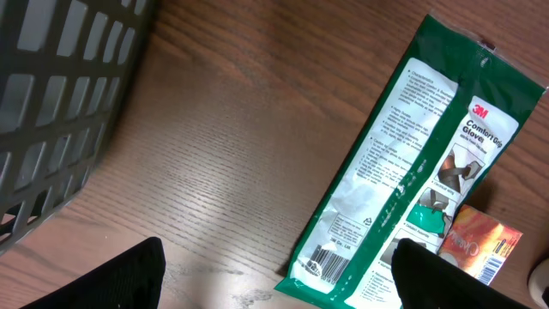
[request] Please report the distance between the lens and the surface at (417, 164).
[reply] The distance from the camera to the surface at (417, 164) comes out to 259 mm.
[request] Give me the range from the camera to the surface at (208, 71).
[reply] Relative to the camera, the surface at (208, 71) sits at a depth of 250 mm.
[request] From where this photo was taken, how far away is the surface at (199, 103)?
[reply] Seen from the camera, the surface at (199, 103) lies at a depth of 255 mm.
[request] Farther one, the surface at (533, 203) or the surface at (200, 58)?
[reply] When the surface at (533, 203) and the surface at (200, 58) are compared by camera distance, the farther is the surface at (533, 203).
[request] What's the distance to the surface at (178, 37) from the camera position?
[reply] Along the camera's viewing axis, the surface at (178, 37) is 243 mm out.
[request] How far would I have to move to get from the surface at (199, 103) to the surface at (200, 58) in a straight line?
[reply] The estimated distance from the surface at (200, 58) to the surface at (199, 103) is 39 mm.
[request] Measure the straight-line distance from the surface at (225, 198) to the surface at (417, 164).
[reply] The surface at (417, 164) lies at a distance from the surface at (225, 198) of about 186 mm.
